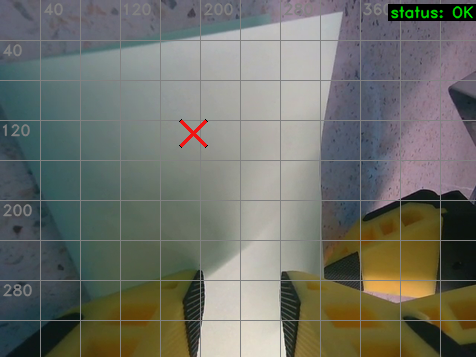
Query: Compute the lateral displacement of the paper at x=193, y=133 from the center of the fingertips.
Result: left 0.6 inches
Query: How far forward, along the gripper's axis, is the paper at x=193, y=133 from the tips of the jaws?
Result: 0.7 inches
